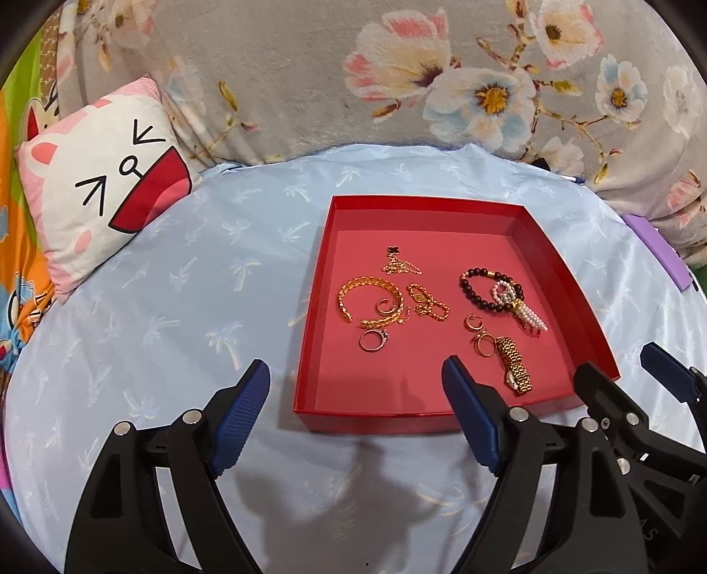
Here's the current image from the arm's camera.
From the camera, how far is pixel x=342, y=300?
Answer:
Approximately 9.9 inches
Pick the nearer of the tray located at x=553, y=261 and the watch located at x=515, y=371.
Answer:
The watch
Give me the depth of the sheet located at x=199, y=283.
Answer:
Approximately 10.8 inches
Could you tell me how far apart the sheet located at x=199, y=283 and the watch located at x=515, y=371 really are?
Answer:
Approximately 12.8 inches
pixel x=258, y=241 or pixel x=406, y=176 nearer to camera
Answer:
Pixel x=258, y=241
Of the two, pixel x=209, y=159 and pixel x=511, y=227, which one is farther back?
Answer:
Pixel x=209, y=159
